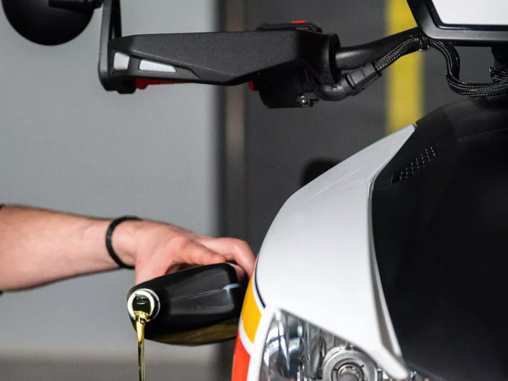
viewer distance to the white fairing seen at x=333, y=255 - 1.2 m
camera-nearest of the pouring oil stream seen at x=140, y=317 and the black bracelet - the pouring oil stream
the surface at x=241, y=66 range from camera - 1.3 m
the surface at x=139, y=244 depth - 1.8 m
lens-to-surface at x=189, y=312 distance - 1.3 m
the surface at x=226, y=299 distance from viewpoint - 1.3 m
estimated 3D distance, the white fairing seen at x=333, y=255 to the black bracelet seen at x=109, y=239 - 0.7 m
